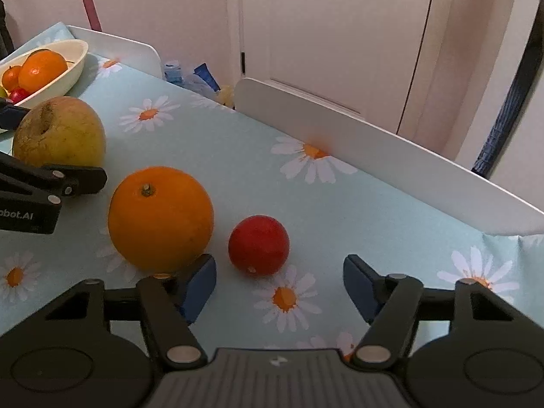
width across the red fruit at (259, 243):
0.031m
